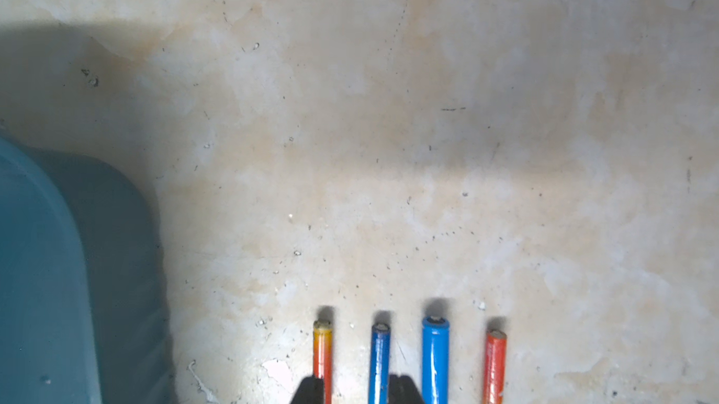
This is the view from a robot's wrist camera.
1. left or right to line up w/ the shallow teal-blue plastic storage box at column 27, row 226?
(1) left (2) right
(1)
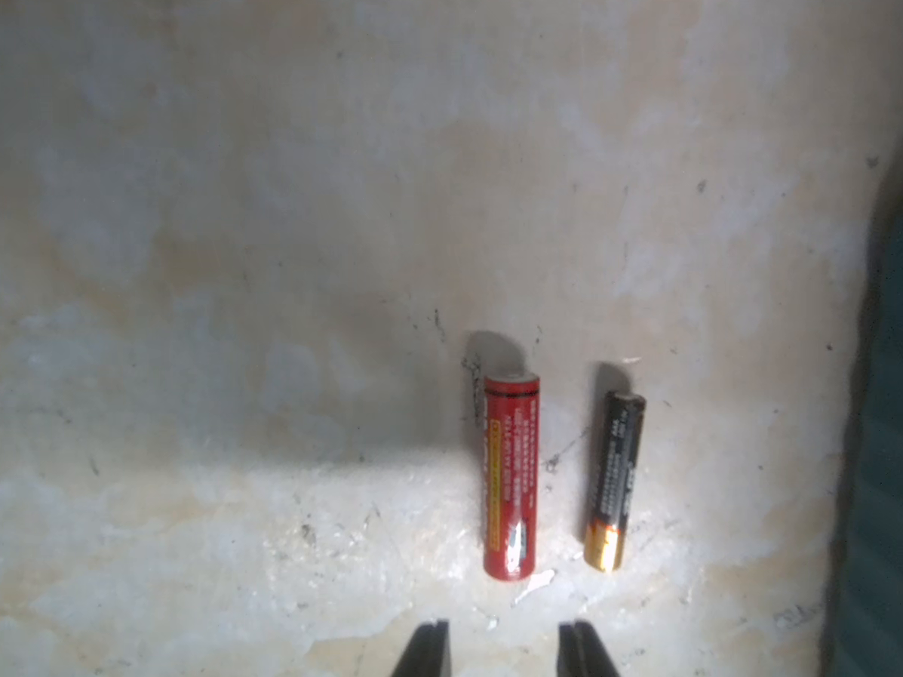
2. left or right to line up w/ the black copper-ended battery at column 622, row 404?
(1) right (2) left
(1)
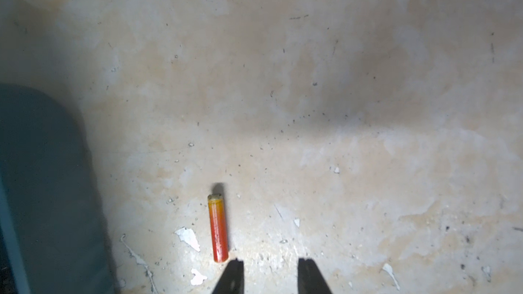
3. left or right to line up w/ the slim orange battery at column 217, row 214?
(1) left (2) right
(1)
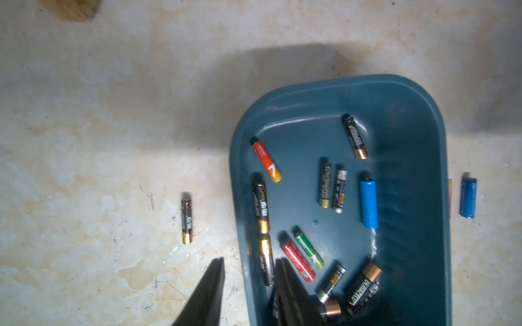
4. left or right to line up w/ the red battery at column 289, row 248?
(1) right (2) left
(1)
